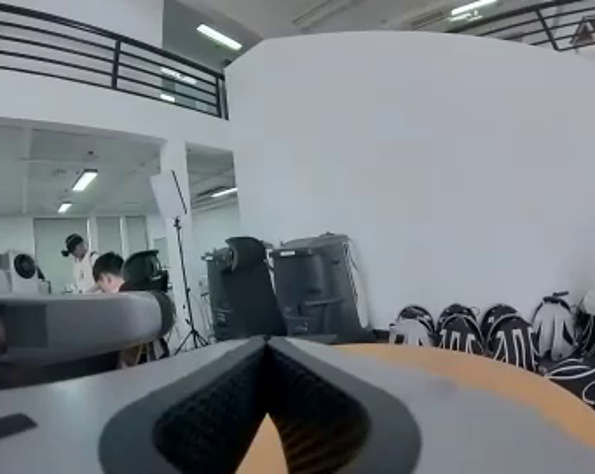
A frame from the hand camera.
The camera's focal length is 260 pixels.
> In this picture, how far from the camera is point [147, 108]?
289.9 cm
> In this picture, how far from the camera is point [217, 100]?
420.8 cm
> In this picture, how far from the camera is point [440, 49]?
199.9 cm
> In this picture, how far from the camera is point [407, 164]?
227.8 cm
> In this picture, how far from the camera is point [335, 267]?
211.8 cm
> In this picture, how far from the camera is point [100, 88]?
234.8 cm
